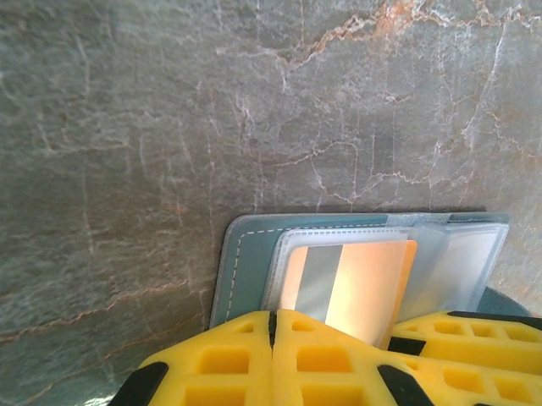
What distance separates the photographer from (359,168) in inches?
3.91

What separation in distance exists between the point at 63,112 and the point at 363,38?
7.0cm

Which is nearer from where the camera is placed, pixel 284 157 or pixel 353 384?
pixel 353 384

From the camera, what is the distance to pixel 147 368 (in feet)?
0.204

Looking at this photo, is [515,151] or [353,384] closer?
[353,384]

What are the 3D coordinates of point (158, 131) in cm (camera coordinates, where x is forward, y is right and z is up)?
(6.3, -2.0, 1.4)

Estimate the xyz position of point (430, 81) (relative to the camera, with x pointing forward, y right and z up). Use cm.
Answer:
(10.5, 5.2, 3.9)

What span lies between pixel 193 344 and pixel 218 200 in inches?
1.25

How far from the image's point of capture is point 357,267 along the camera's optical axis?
0.339ft

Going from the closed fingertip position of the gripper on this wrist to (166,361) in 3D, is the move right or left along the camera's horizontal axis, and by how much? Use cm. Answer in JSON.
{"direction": "left", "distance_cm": 2.1}

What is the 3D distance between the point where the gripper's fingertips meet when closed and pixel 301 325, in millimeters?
15

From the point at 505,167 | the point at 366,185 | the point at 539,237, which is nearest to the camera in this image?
the point at 366,185

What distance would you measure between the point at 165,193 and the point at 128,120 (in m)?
0.016

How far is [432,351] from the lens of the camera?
0.119 m

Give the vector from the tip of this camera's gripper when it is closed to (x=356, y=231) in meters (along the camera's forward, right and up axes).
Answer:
(0.006, 0.026, 0.026)

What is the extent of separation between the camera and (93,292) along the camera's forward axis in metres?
0.066

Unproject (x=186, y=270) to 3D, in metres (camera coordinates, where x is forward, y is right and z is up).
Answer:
(0.077, -0.019, -0.015)

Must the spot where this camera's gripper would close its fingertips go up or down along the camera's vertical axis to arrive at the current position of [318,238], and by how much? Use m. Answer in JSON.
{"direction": "up", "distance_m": 0.025}

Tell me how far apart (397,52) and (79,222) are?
0.295 ft

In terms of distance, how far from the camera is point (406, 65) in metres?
0.096

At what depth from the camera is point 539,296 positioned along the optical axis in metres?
0.301

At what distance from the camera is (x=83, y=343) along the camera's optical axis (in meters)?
0.069

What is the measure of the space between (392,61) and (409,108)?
18 mm

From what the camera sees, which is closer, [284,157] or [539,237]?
[284,157]

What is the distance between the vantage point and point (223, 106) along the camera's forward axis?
6.9 centimetres

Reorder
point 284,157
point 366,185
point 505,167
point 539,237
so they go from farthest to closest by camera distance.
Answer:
point 539,237
point 505,167
point 366,185
point 284,157

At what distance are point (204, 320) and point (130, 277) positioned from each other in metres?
0.024
